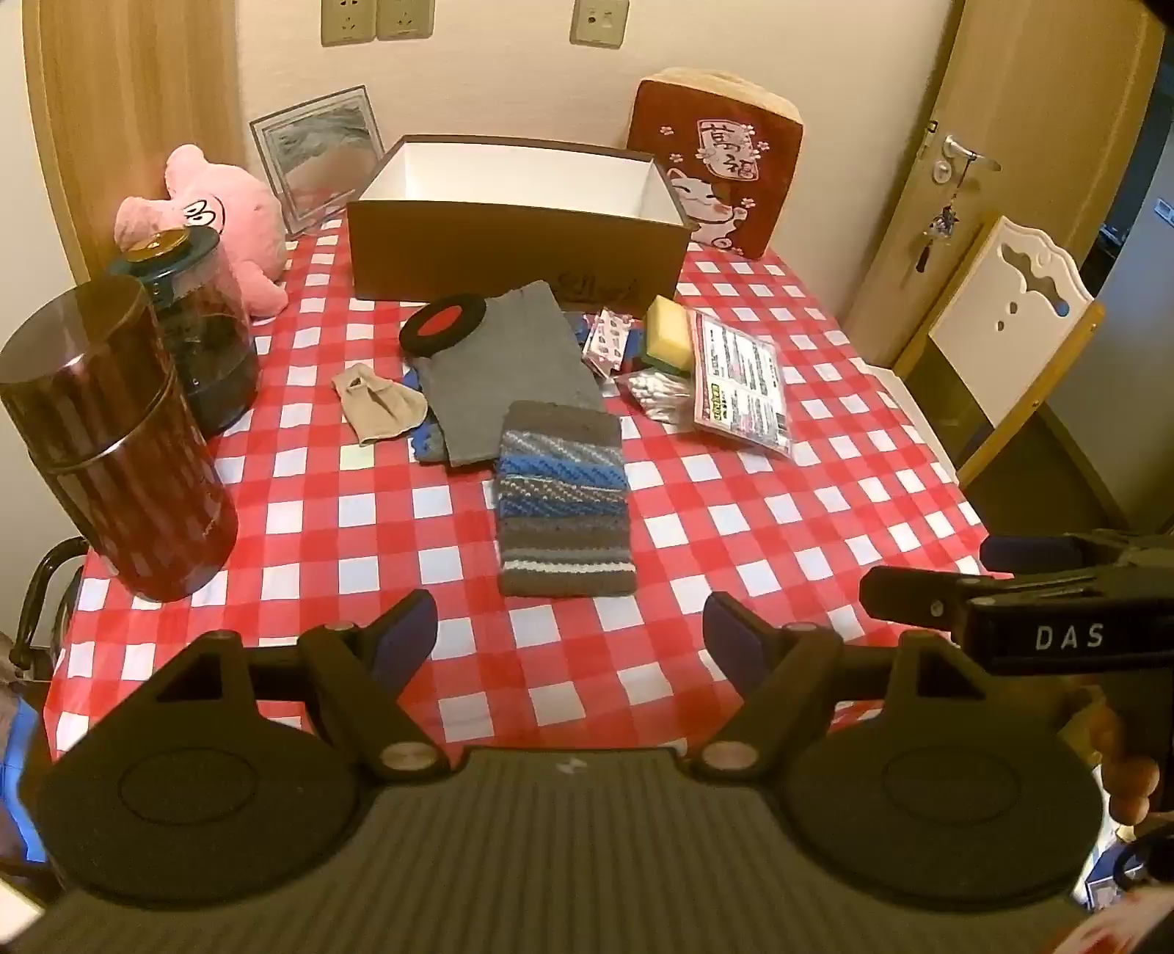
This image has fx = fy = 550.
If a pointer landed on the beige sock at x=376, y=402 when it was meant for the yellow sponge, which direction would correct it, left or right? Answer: right
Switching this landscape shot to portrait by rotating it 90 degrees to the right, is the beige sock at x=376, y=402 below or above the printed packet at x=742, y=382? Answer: above
